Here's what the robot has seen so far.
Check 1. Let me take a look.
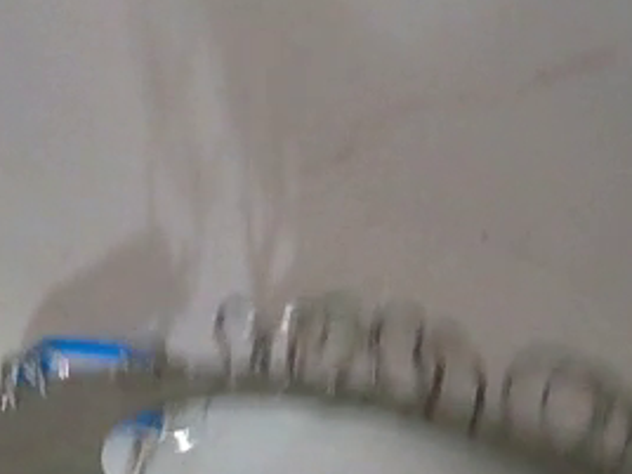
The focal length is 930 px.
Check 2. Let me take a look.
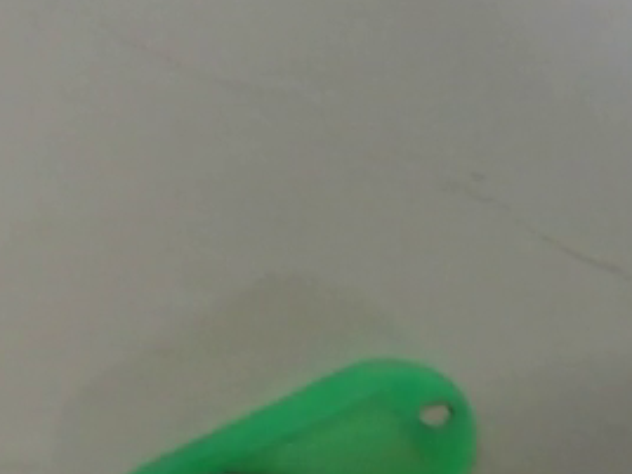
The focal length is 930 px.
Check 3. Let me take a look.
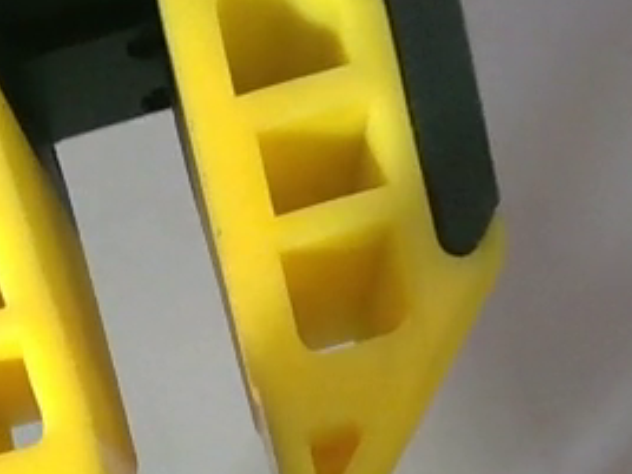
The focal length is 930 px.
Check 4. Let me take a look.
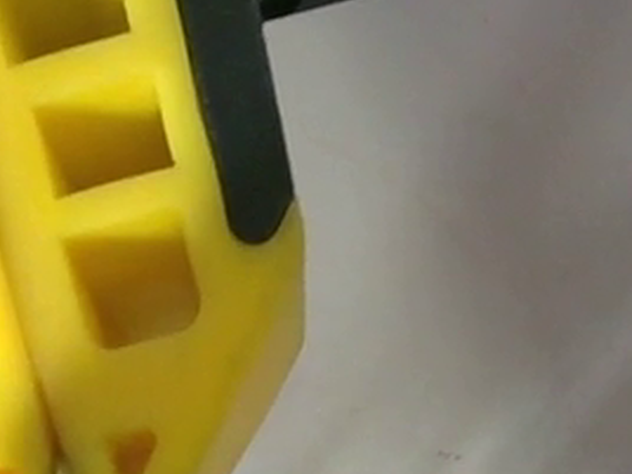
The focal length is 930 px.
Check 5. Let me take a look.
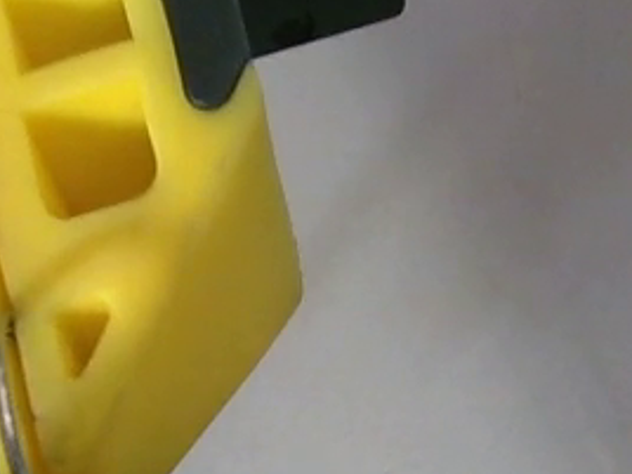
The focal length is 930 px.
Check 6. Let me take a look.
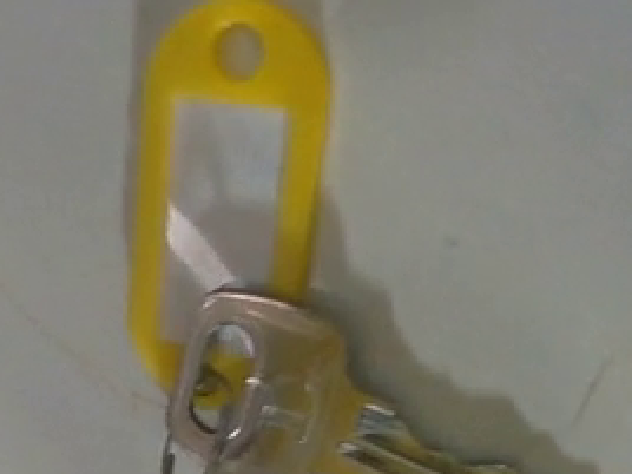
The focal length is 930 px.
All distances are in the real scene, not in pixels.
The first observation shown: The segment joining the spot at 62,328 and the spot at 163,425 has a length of 0.044 meters.
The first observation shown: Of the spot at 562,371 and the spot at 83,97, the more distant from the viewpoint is the spot at 83,97.
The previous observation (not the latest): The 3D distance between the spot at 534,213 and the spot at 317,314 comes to 0.095 meters.
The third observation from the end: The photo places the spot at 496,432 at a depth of 0.292 meters.
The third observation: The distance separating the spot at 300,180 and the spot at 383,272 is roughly 0.012 meters.
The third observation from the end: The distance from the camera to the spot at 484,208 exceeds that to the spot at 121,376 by 0.261 meters.
